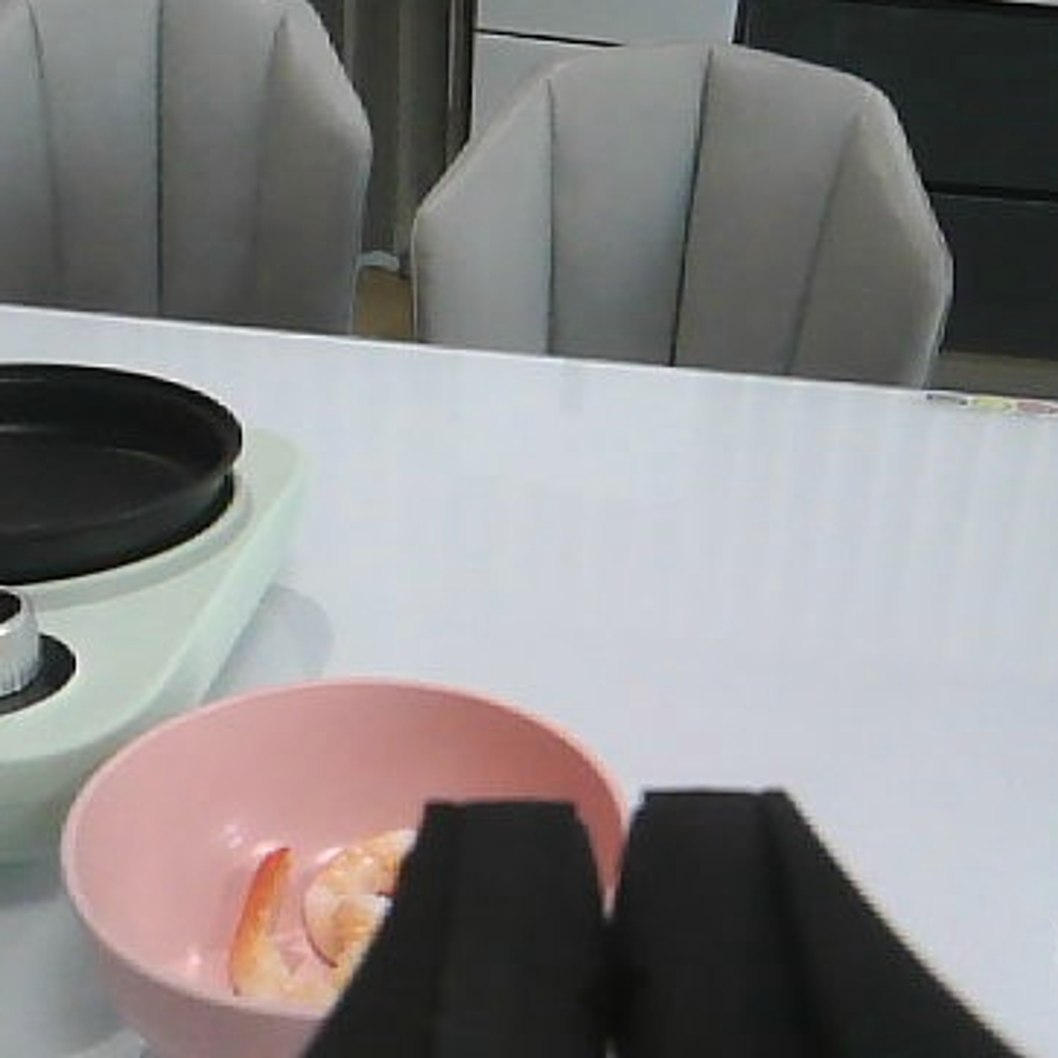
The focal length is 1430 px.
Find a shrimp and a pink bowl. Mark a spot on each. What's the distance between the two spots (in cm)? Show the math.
Shrimp: pixel (354, 887), depth ≈ 37.7 cm
Pink bowl: pixel (322, 765), depth ≈ 39.2 cm
Offset across the image ≈ 3.1 cm
Depth offset = 39.2 - 37.7 = 1.5 cm
Distance = √(offset across the image² + depth offset²) = √(3.1² + 1.5²) = 3.4 cm
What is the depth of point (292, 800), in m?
0.39
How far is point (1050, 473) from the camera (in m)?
0.78
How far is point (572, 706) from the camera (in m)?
0.52
